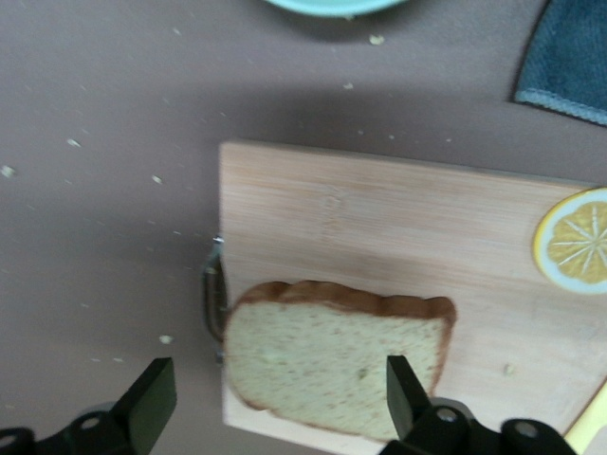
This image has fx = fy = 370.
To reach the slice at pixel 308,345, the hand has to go right.
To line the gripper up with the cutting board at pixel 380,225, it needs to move 55mm to the right.
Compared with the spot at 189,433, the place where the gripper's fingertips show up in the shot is higher.
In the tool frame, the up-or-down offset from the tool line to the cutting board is 56mm up.
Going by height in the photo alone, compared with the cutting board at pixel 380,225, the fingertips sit lower.
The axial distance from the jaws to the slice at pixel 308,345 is 73mm.
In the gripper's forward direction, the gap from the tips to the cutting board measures 58mm.
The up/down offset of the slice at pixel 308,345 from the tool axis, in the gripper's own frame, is 25mm down.
